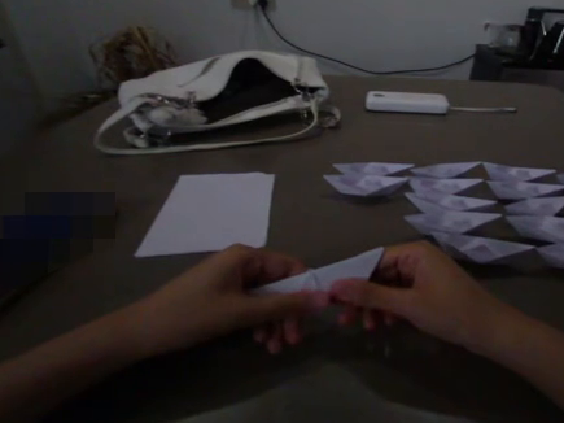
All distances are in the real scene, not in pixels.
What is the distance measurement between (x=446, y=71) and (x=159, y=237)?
1.356 metres

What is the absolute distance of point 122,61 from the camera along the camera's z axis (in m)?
1.421

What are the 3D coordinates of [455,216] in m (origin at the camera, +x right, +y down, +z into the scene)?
(0.168, 0.011, 0.399)

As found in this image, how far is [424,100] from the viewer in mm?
658

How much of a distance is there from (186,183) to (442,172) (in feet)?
0.961

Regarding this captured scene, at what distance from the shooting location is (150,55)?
133.6 cm

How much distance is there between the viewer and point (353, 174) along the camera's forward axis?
1.561ft

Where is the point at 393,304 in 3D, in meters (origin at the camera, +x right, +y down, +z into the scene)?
(0.070, 0.075, 0.277)

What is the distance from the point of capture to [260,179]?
1.664 feet

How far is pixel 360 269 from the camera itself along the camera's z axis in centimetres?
30.2

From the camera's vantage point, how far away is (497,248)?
354 mm

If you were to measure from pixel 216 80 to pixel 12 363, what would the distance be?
0.476 metres

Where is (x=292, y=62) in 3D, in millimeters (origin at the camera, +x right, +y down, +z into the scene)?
(8, -312, 629)

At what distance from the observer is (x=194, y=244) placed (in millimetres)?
420

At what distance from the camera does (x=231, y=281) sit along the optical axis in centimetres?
30.3

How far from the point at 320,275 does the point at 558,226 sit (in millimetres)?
248
